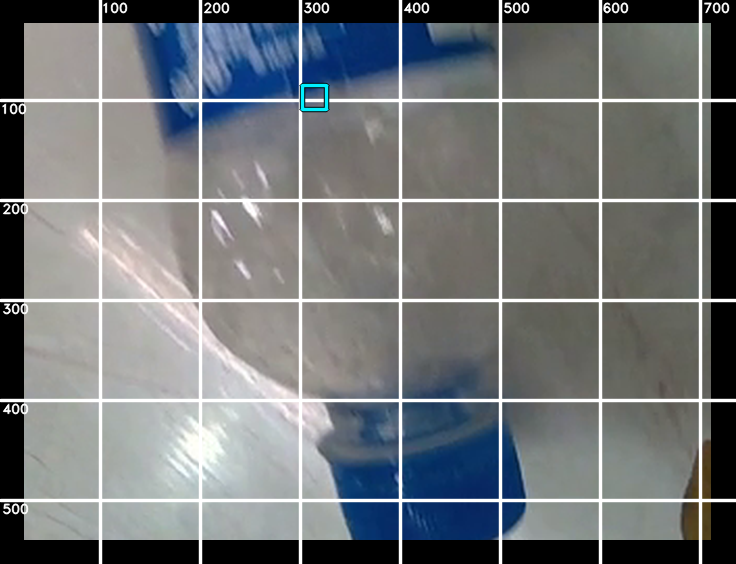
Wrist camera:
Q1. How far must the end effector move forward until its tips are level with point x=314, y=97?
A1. 38 mm.

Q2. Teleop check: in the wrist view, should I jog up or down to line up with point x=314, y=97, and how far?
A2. Nudge it 33 mm up.

